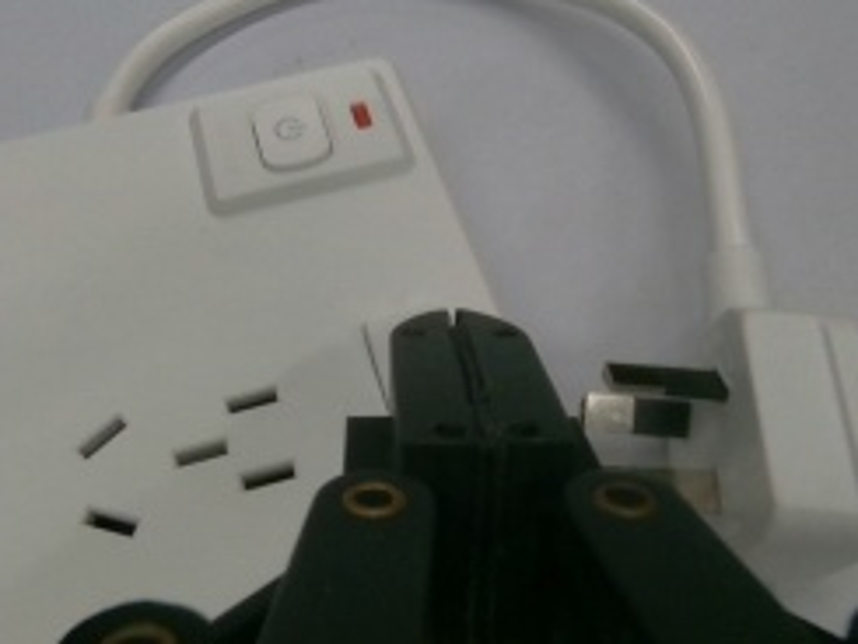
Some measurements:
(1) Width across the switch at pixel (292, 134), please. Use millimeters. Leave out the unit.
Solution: 13
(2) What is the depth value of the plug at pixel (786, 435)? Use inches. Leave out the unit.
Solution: 4.0
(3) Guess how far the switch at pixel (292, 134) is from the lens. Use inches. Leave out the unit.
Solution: 5.6
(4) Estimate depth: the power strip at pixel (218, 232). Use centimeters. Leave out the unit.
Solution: 13.5
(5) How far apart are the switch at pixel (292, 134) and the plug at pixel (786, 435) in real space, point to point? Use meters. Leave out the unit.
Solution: 0.096
